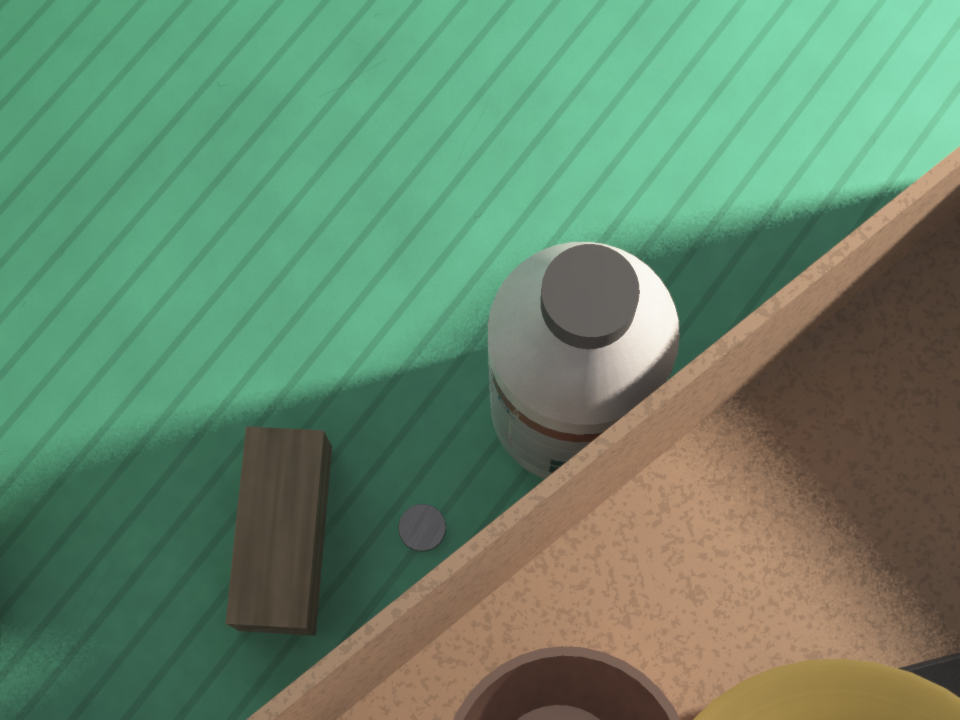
> What depth would a depth sensor at the camera report for the coin at (422, 527)?
[A] 31.6 centimeters [B] 56.4 centimeters
[B]
> Depth reading at the point at (764, 658)?
[A] 54.7 centimeters [B] 82.1 centimeters
[A]
> Estimate, in the real 3D scene, the distance from the bottle at (575, 349) to the coin at (422, 527).
[A] 13.7 centimeters [B] 8.5 centimeters
[A]
